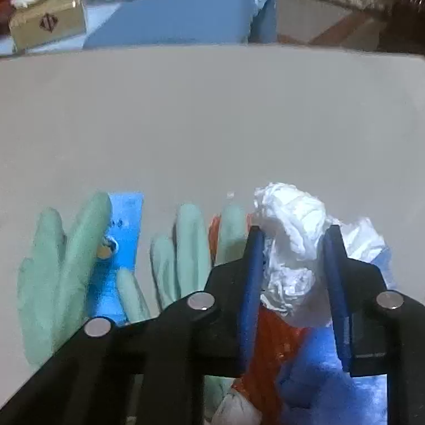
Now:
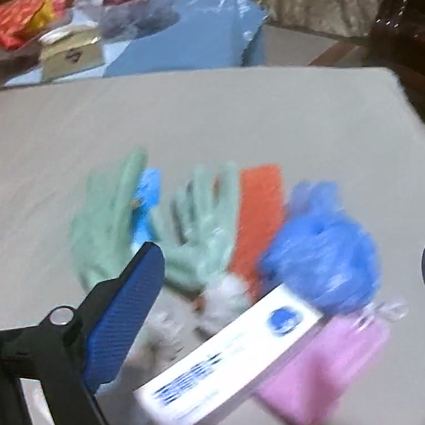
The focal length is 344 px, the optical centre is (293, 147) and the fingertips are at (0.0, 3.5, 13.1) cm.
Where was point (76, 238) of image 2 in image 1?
[24, 300]
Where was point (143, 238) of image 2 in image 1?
[111, 309]
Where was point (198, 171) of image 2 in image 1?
[187, 217]
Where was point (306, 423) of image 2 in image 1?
out of view
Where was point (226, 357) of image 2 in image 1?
out of view
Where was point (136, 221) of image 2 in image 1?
[102, 279]
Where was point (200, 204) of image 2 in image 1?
[190, 275]
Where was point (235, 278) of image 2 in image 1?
[244, 401]
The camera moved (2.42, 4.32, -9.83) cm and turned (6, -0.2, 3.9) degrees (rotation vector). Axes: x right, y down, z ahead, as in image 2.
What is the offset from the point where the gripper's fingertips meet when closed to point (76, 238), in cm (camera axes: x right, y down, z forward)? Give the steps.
In image 1: (24, 300)
Lens distortion: too large to triangulate
Estimated depth: about 22.8 cm
Right of the camera: about -17.4 cm
Down from the camera: about 7.3 cm
From the fingertips = (right, down, depth) - fingertips = (-17.4, 7.3, 22.8) - (0.0, 3.5, 13.1) = (-17.4, 3.8, 9.7) cm
Between the fingers? no
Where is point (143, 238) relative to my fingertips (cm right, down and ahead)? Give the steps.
In image 1: (111, 309)
Lens distortion: too large to triangulate
Estimated depth: about 25.0 cm
Right of the camera: about -12.0 cm
Down from the camera: about 7.3 cm
From the fingertips = (right, down, depth) - fingertips = (-12.0, 7.3, 25.0) - (0.0, 3.5, 13.1) = (-12.0, 3.8, 11.9) cm
Between the fingers? no
